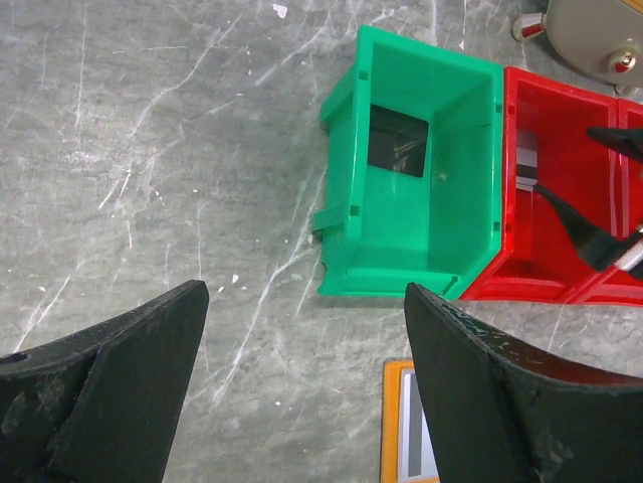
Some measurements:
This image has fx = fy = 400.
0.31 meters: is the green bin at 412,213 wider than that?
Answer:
nope
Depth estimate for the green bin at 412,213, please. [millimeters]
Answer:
349 millimeters
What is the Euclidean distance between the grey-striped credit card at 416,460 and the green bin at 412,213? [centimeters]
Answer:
21.0 centimeters
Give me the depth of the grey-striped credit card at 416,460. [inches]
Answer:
13.0 inches
